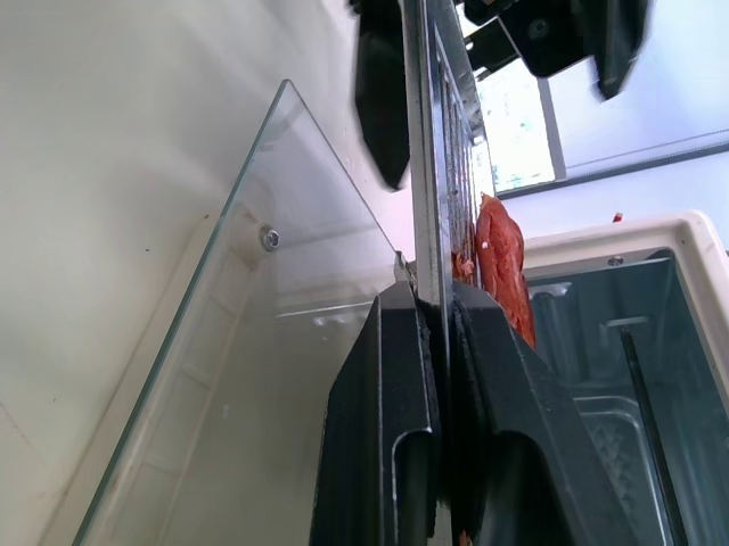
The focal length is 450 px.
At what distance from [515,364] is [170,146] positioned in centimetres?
15.6

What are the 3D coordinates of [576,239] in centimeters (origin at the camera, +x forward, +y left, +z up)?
(25.7, -12.6, 1.9)

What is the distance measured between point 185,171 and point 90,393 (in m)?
0.09

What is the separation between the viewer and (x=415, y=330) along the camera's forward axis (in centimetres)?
6.8

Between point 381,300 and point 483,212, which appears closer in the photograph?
point 381,300

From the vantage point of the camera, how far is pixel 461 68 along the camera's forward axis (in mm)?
163

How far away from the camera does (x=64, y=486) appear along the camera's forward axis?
11.4 cm

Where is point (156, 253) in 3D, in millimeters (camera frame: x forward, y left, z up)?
(157, 71, 7)

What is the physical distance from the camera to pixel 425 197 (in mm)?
77

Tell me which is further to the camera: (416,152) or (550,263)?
(550,263)

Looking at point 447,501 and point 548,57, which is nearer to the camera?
point 447,501

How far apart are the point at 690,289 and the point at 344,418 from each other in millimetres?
219

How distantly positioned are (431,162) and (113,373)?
113 millimetres

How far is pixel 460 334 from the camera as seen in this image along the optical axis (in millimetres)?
69

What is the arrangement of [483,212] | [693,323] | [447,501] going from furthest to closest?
[693,323], [483,212], [447,501]

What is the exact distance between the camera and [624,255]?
0.784 ft

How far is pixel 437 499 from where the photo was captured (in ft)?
0.22

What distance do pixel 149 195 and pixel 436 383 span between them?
13.2 centimetres

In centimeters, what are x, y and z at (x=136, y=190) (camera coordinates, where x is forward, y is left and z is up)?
(15.4, 7.7, 2.8)

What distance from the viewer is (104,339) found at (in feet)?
0.44

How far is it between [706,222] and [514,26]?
0.14 metres

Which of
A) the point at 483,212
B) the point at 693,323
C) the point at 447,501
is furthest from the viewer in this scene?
the point at 693,323

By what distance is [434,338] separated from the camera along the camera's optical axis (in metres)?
0.07
